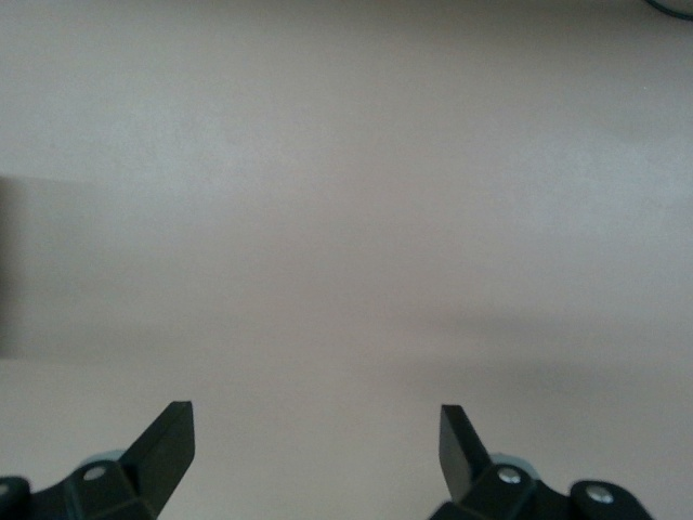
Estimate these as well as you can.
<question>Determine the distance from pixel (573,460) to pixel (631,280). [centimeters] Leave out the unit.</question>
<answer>27.0</answer>
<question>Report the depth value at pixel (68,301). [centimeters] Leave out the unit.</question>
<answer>57.9</answer>
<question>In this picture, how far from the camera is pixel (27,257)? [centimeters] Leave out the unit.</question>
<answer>57.3</answer>
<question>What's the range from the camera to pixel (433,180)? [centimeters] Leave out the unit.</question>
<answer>55.7</answer>
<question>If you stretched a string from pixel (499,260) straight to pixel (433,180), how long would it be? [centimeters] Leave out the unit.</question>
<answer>14.1</answer>
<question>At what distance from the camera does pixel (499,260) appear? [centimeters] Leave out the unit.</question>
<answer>56.6</answer>
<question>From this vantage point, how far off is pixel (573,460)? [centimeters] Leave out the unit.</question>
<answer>59.4</answer>
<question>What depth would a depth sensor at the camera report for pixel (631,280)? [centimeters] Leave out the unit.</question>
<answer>56.7</answer>
